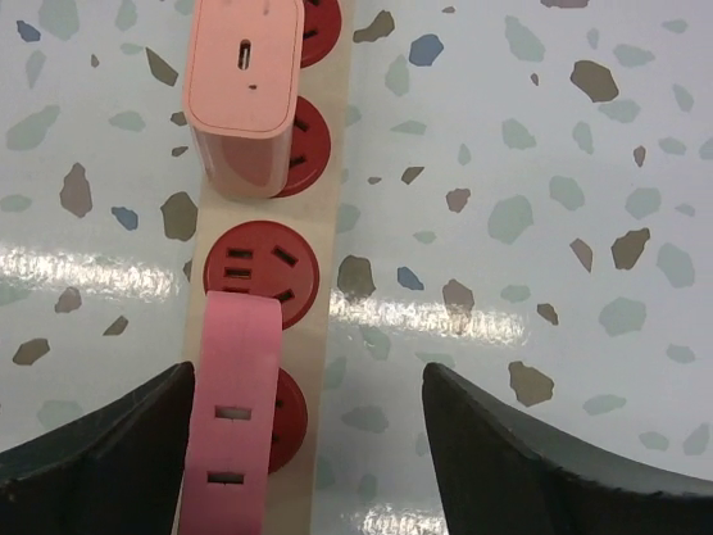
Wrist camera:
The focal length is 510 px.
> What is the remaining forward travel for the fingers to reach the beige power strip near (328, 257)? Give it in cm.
3.8 centimetres
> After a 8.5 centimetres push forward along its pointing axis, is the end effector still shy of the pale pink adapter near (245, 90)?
no
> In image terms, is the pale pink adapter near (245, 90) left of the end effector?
yes
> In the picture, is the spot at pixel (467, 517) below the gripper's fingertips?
yes
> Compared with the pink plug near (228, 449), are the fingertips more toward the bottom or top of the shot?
top
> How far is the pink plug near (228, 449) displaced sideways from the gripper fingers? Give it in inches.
0.6 inches left
